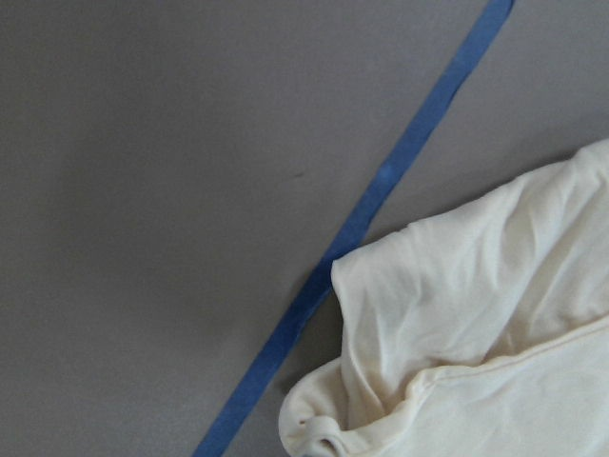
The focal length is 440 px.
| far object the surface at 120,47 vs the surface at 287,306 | The surface at 287,306. |
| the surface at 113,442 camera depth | 5.9 inches. |
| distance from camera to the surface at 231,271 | 5.8 inches. |
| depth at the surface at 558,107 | 6.9 inches. |
